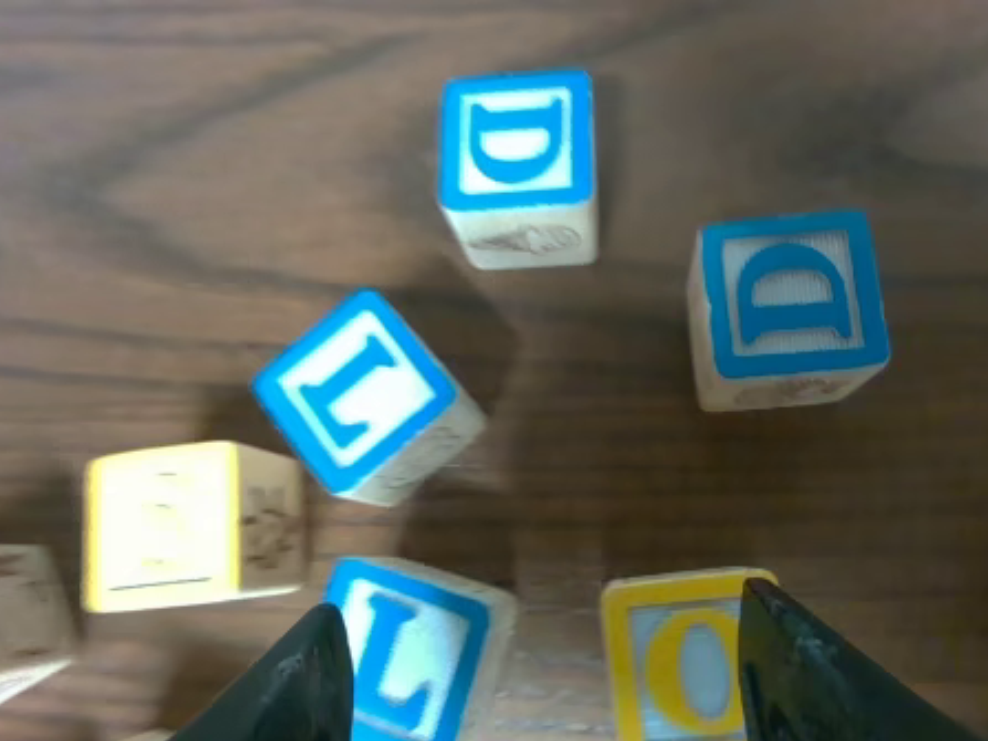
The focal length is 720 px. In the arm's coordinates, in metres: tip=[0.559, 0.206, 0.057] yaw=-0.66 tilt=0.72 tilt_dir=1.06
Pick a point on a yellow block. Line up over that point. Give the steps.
Yellow block: pixel (659, 609)
Where the gripper would land: (560, 639)
Offset right in the picture ~ 0.020 m
Offset up in the picture ~ 0.007 m
Picture right, in the arm's axes = (cos(yaw), sin(yaw)) = (cos(-0.66), sin(-0.66)) = (0.790, -0.613)
Picture up, in the arm's axes = (-sin(yaw), cos(yaw)) = (0.613, 0.790)
Move = offset right * picture right + offset up * picture up = 0.020 * (0.790, -0.613) + 0.007 * (0.613, 0.790) = (0.020, -0.007) m
Target = tip + move = (0.559, 0.206) + (0.020, -0.007) = (0.579, 0.199) m
Length of the move = sqrt(0.020**2 + (-0.007)**2) = 0.021 m
Lined up before moving (within 0.02 m)? 0.021 >= 0.02, so no
